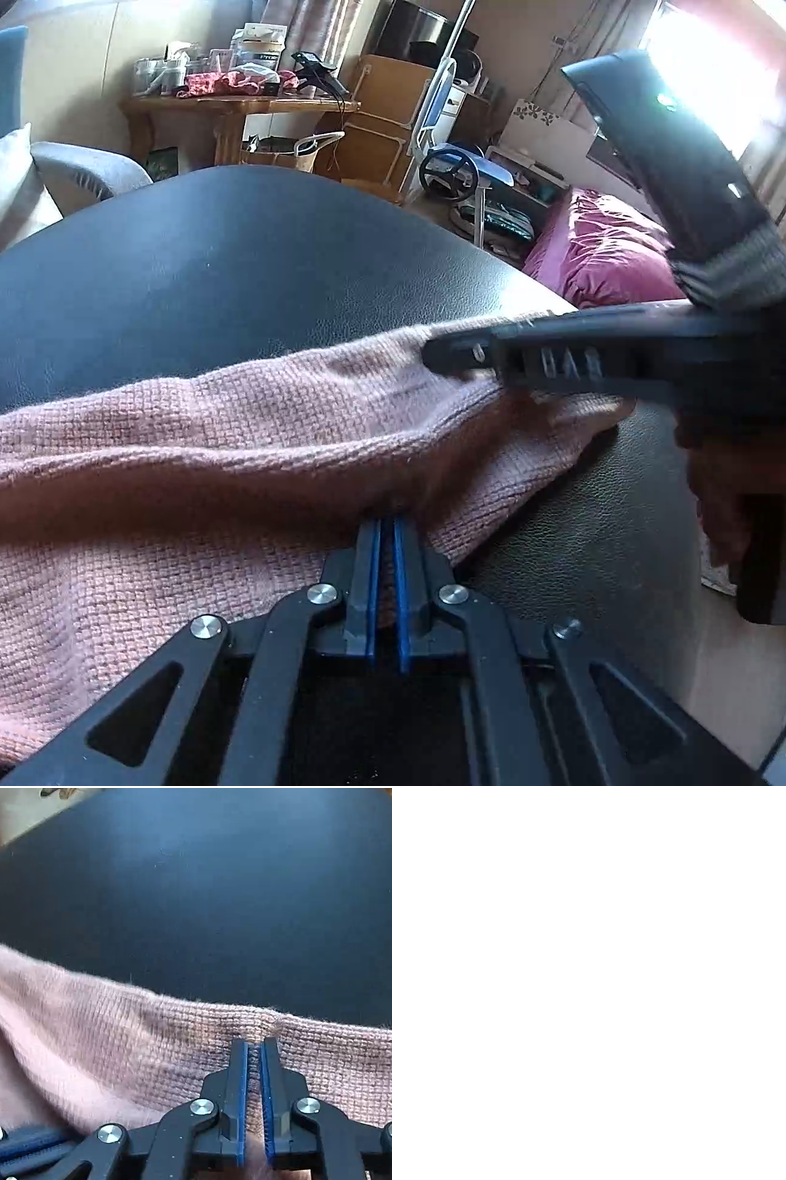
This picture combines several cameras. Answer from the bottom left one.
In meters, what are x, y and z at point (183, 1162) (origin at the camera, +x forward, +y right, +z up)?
(0.060, -0.005, -0.041)

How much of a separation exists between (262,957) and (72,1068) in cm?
11.4

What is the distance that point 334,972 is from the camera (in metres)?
0.135

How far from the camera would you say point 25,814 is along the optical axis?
1.718 feet

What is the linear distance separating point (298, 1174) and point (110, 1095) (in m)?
0.088

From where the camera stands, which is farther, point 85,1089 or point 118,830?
point 118,830

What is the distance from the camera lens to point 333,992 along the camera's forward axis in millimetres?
131

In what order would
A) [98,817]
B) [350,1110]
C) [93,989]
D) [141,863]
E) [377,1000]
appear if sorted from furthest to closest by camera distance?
[98,817] → [141,863] → [93,989] → [377,1000] → [350,1110]

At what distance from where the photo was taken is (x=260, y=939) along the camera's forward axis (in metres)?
0.153

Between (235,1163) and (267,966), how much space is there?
10.0 cm

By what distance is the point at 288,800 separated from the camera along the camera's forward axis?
201 millimetres

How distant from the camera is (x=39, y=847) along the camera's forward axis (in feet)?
0.866

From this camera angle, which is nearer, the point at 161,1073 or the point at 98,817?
the point at 161,1073

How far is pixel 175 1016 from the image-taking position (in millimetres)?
138

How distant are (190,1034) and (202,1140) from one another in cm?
6.4

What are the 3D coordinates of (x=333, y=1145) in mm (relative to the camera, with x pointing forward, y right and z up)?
(59, 31, -40)

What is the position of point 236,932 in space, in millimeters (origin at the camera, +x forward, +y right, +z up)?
(158, 22, 28)

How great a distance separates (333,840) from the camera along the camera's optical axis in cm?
17.1

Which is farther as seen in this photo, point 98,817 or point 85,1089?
point 98,817

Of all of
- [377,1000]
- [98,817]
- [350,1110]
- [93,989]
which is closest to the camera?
[350,1110]

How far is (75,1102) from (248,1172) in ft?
0.270

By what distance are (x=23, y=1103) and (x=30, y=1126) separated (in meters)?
0.016

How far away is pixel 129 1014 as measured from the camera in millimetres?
144
